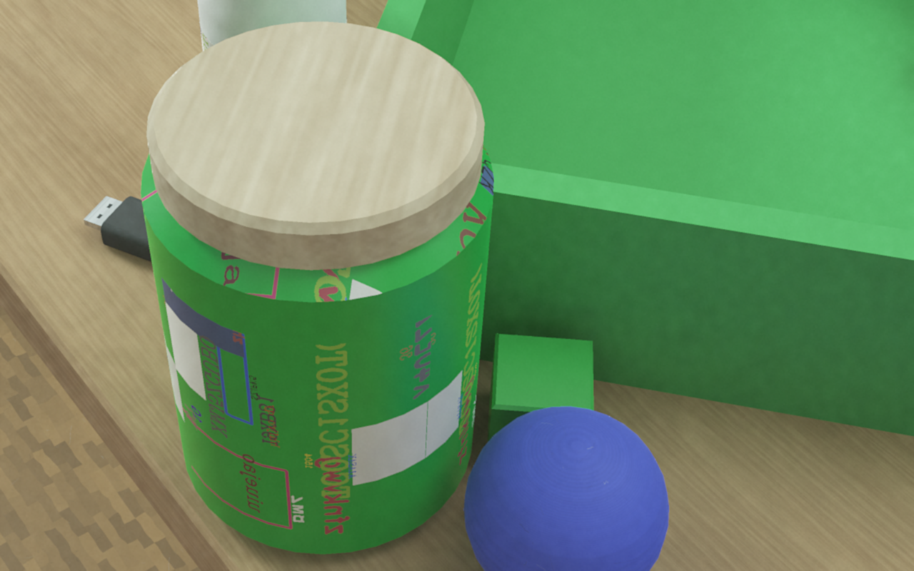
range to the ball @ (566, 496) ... 35 cm
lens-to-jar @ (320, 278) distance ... 31 cm
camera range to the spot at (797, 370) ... 42 cm
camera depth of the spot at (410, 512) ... 38 cm
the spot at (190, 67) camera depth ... 34 cm
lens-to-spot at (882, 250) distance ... 38 cm
